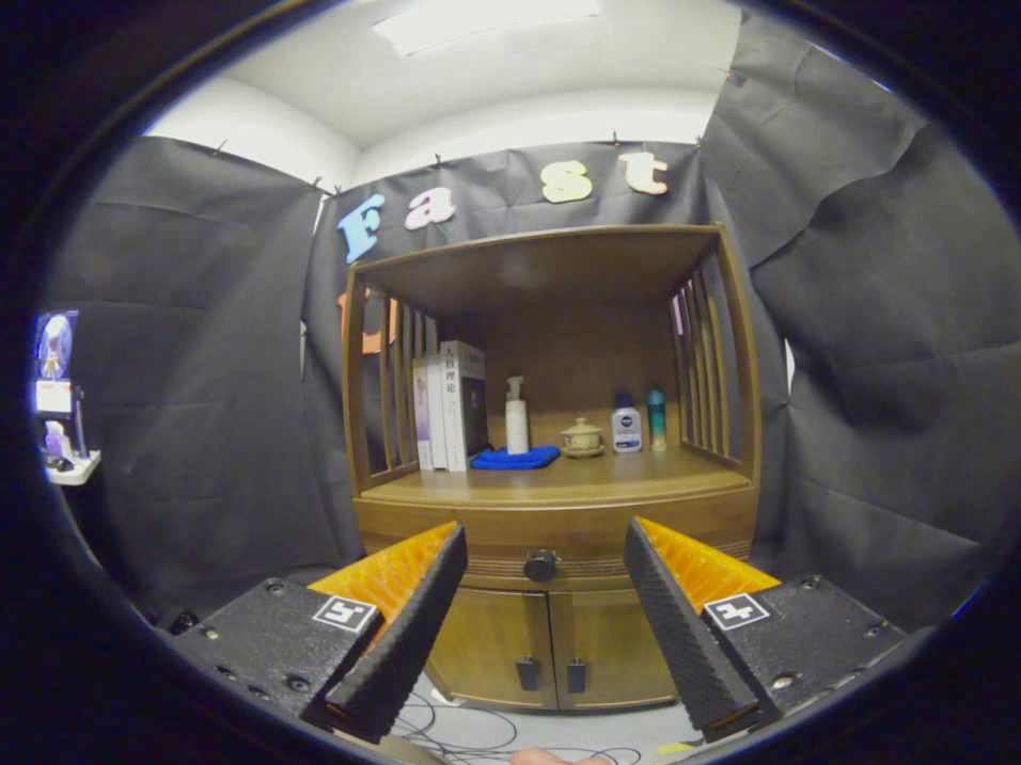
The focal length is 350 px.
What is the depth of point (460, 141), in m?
1.018
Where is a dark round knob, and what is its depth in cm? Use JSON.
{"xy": [540, 569], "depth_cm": 35.0}
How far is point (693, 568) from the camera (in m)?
0.088
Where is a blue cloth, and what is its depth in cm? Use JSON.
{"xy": [492, 460], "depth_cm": 63.8}
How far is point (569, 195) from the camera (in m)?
0.932
